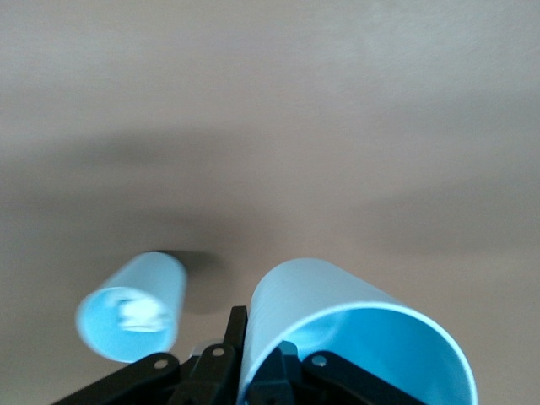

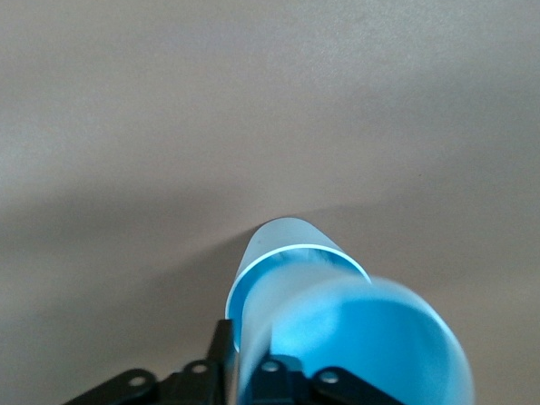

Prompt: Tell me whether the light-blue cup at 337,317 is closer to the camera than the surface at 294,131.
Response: yes

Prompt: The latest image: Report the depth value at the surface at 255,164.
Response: approximately 23.9 centimetres

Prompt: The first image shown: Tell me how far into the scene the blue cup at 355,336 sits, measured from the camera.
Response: approximately 17.7 centimetres

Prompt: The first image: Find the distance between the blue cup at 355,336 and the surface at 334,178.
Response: approximately 16.9 centimetres

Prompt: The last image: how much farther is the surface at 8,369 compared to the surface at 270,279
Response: approximately 9.3 centimetres

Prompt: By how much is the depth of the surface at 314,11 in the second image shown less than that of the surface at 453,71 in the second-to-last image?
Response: 6.6 centimetres

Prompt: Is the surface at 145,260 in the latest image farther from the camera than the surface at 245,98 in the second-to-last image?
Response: no

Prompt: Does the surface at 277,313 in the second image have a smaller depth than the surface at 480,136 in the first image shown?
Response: yes

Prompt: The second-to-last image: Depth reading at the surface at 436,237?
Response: approximately 33.5 centimetres

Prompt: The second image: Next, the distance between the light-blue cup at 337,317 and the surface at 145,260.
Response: approximately 14.8 centimetres

